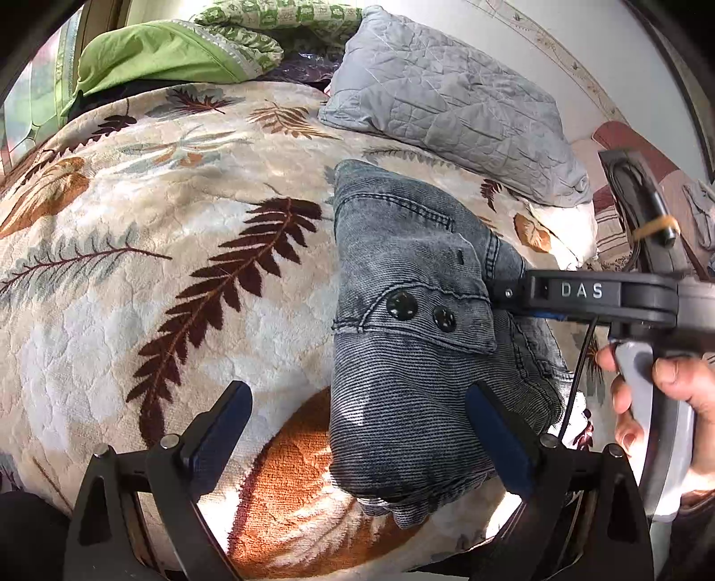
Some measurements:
[request] Find the real distance, not the image one, between the folded pants located at 416,340 and the grey quilted pillow located at 447,107. Give it in centimetres. Tell me briefly.
[reply] Approximately 47.5 cm.
[request] Compute the norm of the vector from pixel 360,246 to pixel 569,259. Give it in centimetres. Tell me briefly.
[reply] Around 53.1 cm, point to point.
[request] What's the depth to the grey quilted pillow located at 447,107 in centimetres? Tell me briefly.
[reply] Its depth is about 37.7 cm.
[request] Depth to pixel 301,255, please. Give it in centimetres. Tell me briefly.
[reply] Looks like 19.7 cm.
[request] Next: depth of pixel 315,90 minus depth of the folded pants located at 416,340. Give it in centimetres. Tell me briefly.
[reply] Pixel 315,90 sits 32.5 cm further back.
[request] Can you tell how far pixel 388,326 is from the camera in centimetres? Tell me briefly.
[reply] That's 11.7 cm.
[request] Tell me the distance between the camera and pixel 569,259. Give it in centimetres. Tell me briefly.
[reply] Estimated at 43.5 cm.
[request] Looking at this photo, is pixel 279,362 or pixel 200,469 farther from where the picture was taken? Tell me briefly.
[reply] That would be pixel 279,362.
